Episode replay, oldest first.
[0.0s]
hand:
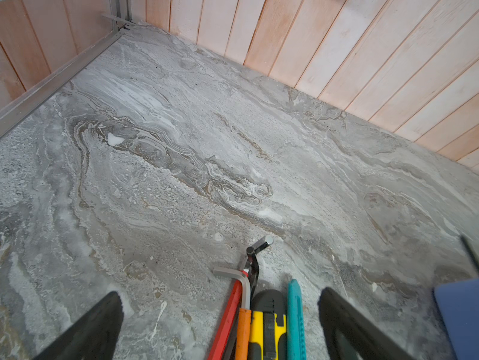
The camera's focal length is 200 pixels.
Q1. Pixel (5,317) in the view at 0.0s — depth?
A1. 141 millimeters

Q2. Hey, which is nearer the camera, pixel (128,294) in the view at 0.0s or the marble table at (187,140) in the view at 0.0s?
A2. Pixel (128,294) in the view at 0.0s

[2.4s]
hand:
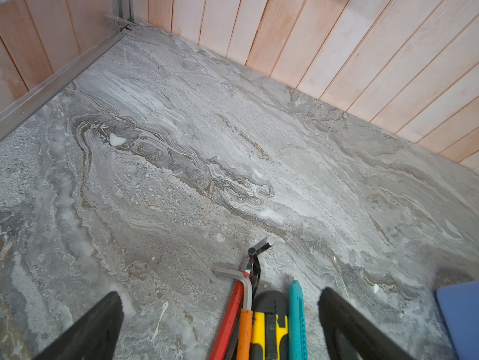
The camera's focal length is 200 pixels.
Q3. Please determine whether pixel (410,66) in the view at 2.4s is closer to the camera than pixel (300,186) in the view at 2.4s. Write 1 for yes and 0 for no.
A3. 0

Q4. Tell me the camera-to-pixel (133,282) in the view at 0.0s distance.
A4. 185 millimeters

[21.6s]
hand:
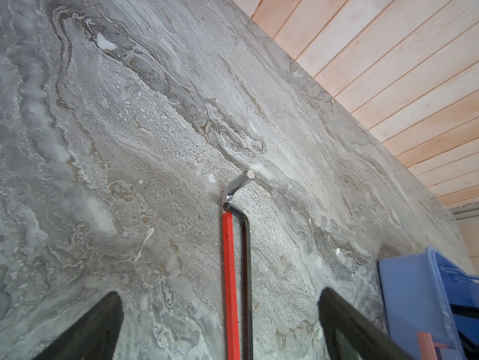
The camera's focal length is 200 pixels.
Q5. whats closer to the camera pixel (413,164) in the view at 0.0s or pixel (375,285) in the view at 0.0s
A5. Pixel (375,285) in the view at 0.0s

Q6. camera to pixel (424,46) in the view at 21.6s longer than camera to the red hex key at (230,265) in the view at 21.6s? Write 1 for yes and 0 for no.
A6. 1

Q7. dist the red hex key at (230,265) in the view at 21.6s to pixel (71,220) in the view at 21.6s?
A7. 137 millimeters

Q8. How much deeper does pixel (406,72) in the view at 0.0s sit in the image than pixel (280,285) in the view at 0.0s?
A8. 235 millimeters

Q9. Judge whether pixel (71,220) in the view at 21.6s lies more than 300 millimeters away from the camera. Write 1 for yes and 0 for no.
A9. 0

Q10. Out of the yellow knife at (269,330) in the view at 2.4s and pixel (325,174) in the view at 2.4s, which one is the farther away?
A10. Pixel (325,174) in the view at 2.4s

